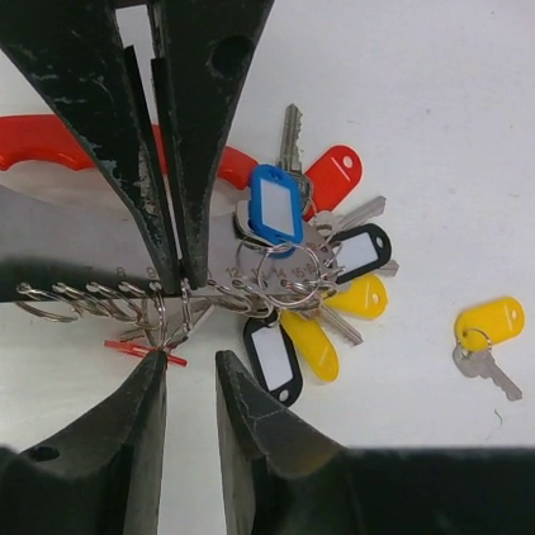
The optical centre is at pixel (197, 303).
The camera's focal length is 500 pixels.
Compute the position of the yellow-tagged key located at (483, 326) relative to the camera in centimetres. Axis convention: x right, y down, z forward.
[14.9, 1.2, 25.7]
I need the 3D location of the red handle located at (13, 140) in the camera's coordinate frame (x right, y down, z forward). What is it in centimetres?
[-6.1, -5.4, 16.2]
